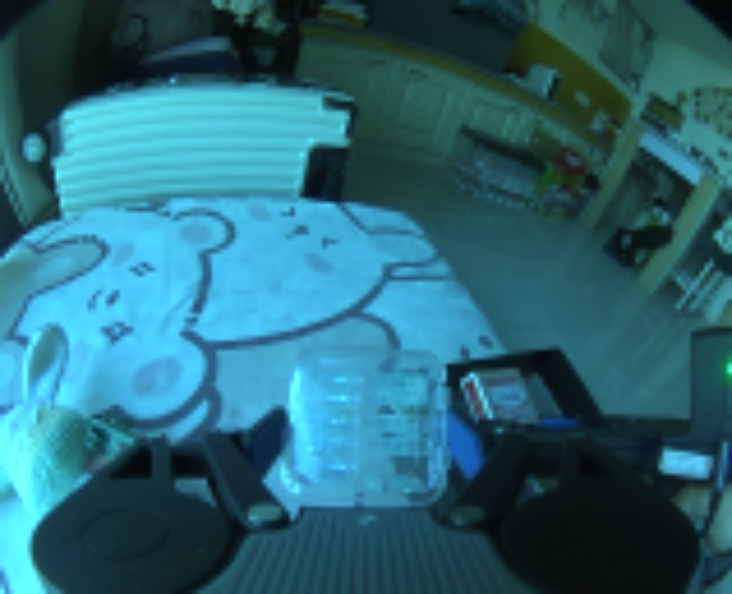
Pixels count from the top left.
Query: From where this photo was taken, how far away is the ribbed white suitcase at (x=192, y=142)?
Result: 386 mm
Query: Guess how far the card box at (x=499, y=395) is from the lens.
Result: 249 mm
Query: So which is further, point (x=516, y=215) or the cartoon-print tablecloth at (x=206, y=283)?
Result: Point (x=516, y=215)
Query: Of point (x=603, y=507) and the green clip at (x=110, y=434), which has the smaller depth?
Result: Point (x=603, y=507)
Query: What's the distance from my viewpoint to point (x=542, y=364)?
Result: 337 mm
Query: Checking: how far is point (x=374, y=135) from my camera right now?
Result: 1232 mm
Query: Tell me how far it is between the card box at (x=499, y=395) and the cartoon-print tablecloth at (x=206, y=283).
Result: 315 mm
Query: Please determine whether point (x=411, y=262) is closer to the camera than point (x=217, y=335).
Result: No
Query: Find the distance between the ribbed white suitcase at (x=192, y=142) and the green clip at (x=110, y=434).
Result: 408 mm
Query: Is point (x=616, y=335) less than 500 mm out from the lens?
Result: No
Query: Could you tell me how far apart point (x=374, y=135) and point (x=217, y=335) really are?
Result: 1246 mm
